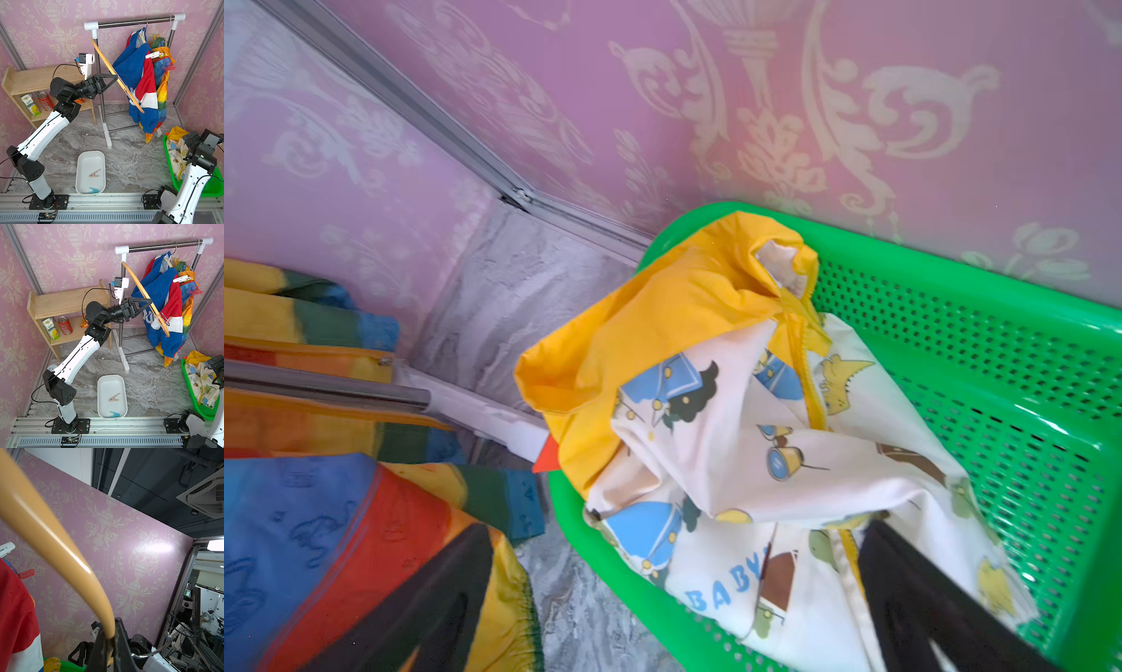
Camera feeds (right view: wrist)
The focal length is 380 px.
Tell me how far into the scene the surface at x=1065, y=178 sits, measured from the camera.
Looks like 14 cm.
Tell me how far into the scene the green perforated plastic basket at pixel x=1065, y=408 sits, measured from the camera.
Looks like 25 cm.
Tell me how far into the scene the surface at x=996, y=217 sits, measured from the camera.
Looks like 18 cm.
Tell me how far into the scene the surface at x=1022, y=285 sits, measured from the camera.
Looks like 20 cm.
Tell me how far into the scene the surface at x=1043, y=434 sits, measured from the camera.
Looks like 26 cm.
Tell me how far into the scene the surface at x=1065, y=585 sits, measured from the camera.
Looks like 24 cm.
